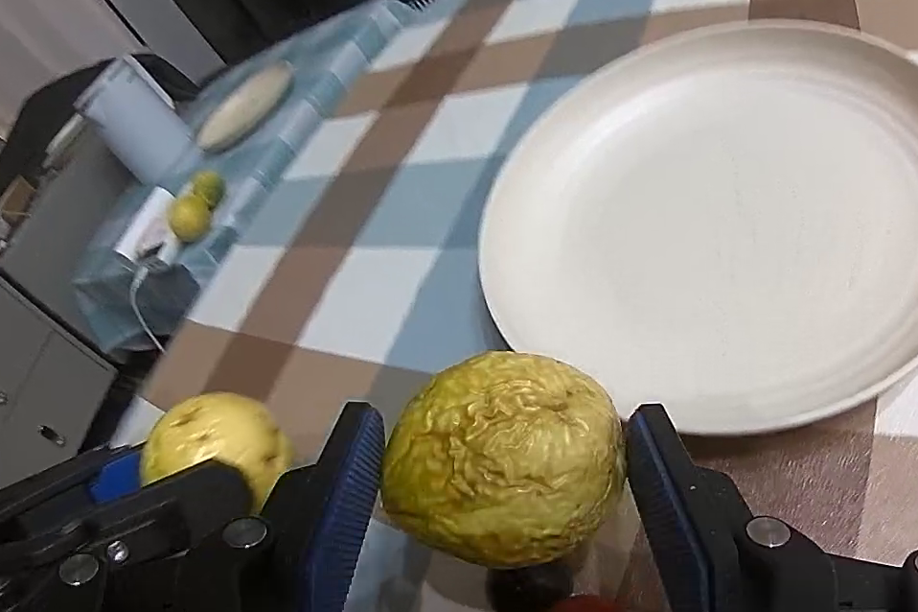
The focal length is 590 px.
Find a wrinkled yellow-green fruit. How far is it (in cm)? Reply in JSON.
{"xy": [499, 463], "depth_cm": 10.9}
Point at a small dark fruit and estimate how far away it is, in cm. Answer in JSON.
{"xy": [524, 591], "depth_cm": 15.6}
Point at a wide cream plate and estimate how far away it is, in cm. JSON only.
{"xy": [744, 224], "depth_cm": 22.0}
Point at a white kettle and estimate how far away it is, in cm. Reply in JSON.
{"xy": [137, 126], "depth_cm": 95.9}
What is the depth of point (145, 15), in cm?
276.3
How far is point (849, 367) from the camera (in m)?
0.162
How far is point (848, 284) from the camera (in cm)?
18.3
